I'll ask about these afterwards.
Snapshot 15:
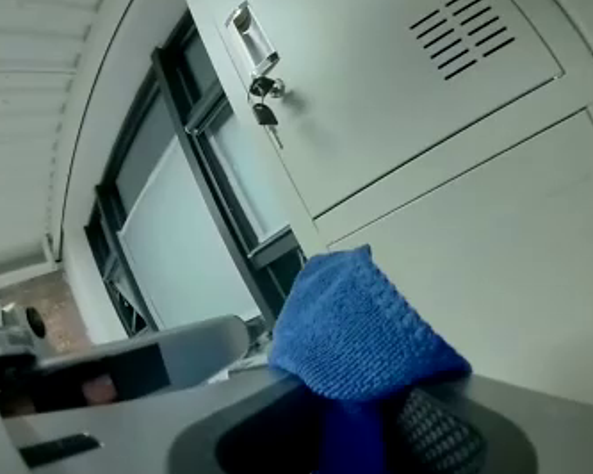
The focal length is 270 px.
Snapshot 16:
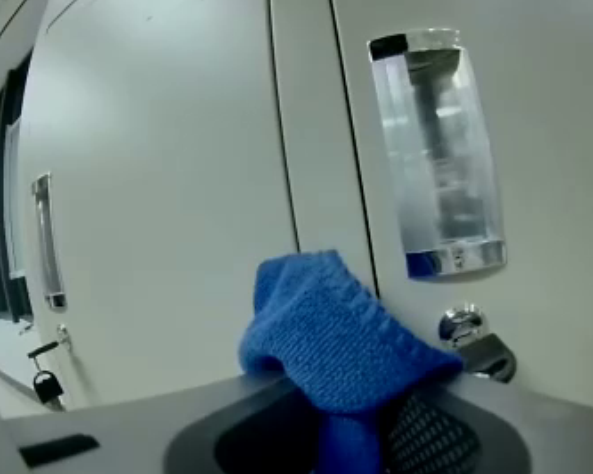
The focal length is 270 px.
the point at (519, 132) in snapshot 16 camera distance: 82 mm.
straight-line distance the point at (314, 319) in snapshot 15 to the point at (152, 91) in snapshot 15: 2406 mm.
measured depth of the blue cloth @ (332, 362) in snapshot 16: 79 mm.
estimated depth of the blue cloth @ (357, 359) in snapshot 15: 75 mm.
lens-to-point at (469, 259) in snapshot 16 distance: 94 mm.
